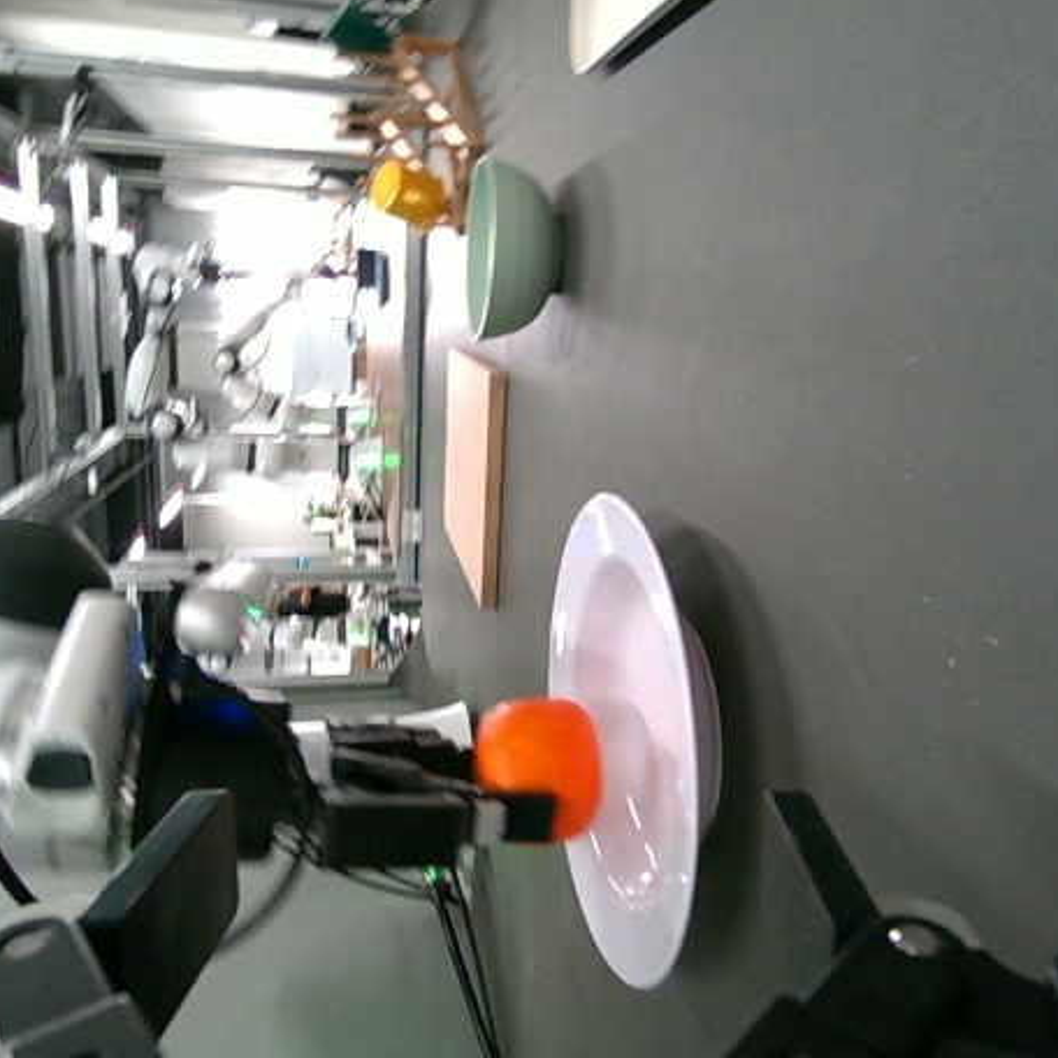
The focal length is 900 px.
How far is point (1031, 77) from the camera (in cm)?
20.9
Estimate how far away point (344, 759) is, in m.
0.38
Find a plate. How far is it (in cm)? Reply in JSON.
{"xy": [639, 757], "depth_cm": 44.6}
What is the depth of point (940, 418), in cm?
24.2
